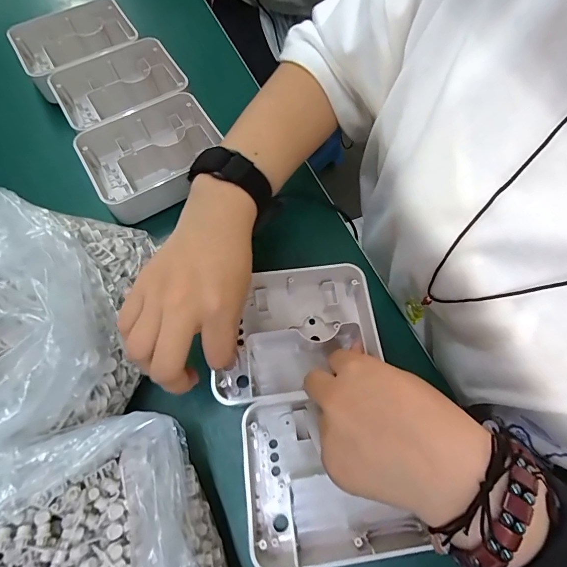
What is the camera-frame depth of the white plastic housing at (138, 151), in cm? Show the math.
Edges: (93, 186), (214, 125)
True size across the view ≈ 13.7 cm
Apparent size = √((214 − 93)² + (186 − 125)²) = 136 px
Focal length ≈ 370 px
Depth = focal length × true size / apparent size = 370 × 13.7 / 136 = 37.3 cm
